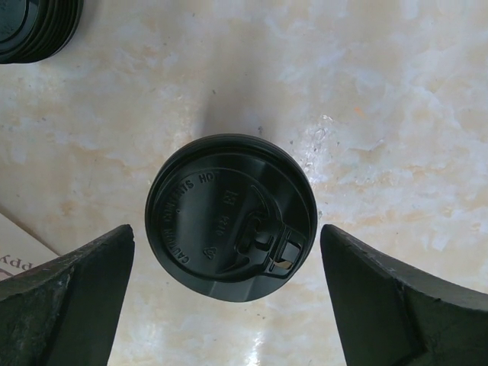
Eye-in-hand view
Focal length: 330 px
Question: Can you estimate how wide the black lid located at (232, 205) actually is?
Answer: To fit around the black lid located at (232, 205), the fingers should spread 85 mm.

